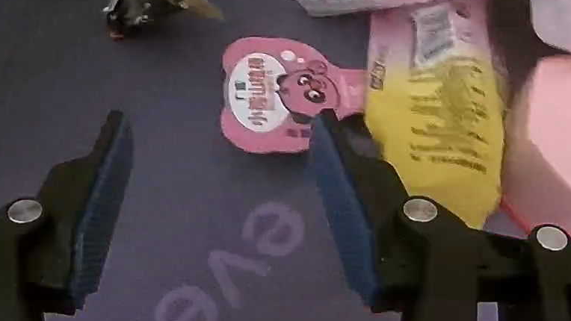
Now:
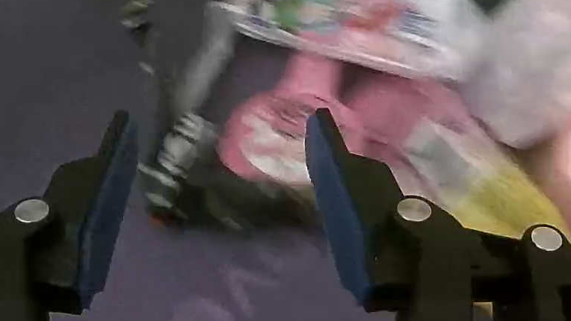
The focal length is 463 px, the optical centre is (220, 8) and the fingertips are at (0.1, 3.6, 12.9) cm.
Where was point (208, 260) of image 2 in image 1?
[196, 244]
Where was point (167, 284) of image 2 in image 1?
[151, 270]
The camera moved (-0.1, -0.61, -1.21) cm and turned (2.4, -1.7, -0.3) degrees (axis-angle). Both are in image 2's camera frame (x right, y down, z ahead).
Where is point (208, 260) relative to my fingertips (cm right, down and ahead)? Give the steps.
Same point in image 1: (196, 244)
Lens distortion: too large to triangulate
Depth ≈ 14.8 cm
Right of the camera ≈ -0.4 cm
Down from the camera ≈ 9.0 cm
From the fingertips = (right, down, depth) - fingertips = (-0.4, 9.0, 14.8) - (0.1, 3.6, 12.9) = (-0.5, 5.4, 1.9) cm
Would closing now pinch that exact spot? no
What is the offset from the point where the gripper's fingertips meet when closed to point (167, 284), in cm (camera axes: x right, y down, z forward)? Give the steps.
Same point in image 1: (151, 270)
Lens distortion: too large to triangulate
Depth ≈ 14.2 cm
Right of the camera ≈ -1.9 cm
Down from the camera ≈ 9.7 cm
From the fingertips = (right, down, depth) - fingertips = (-1.9, 9.7, 14.2) - (0.1, 3.6, 12.9) = (-2.0, 6.1, 1.3) cm
Would closing now pinch that exact spot? no
